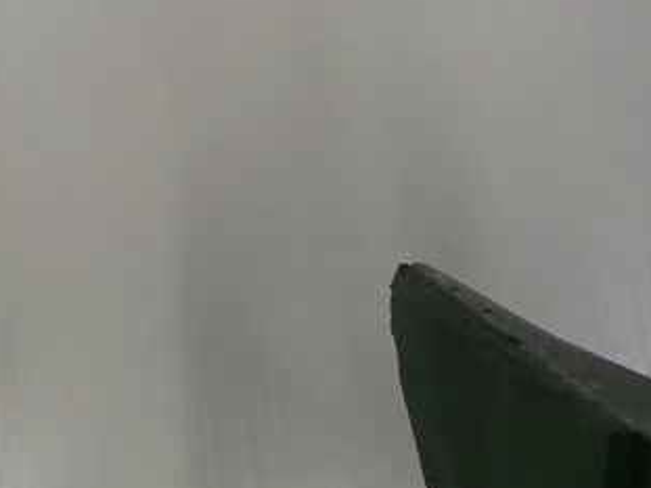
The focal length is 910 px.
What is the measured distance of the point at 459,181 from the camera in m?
0.25

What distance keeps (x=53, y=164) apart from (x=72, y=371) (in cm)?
6.3

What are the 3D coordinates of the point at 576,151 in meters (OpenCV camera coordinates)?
(0.062, -0.024, 0.247)

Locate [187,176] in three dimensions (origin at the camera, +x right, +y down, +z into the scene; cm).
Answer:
(-4.1, -1.9, 26.2)

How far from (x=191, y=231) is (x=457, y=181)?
0.243 feet

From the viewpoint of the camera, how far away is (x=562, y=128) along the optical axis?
24.9 cm

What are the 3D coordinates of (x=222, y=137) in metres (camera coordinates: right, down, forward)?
(-0.030, -0.031, 0.263)

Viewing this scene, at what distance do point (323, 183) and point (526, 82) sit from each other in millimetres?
59

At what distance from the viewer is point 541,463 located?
0.10 meters

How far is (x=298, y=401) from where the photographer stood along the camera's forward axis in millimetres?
248

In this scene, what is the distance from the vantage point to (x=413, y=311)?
146mm

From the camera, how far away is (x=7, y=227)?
0.27 metres

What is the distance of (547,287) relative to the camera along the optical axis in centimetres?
24.3

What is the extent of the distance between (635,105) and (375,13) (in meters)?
0.07

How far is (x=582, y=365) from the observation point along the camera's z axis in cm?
11.0

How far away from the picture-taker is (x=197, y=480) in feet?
0.81

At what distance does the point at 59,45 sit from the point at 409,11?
10.8cm

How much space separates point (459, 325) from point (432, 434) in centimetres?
2.0
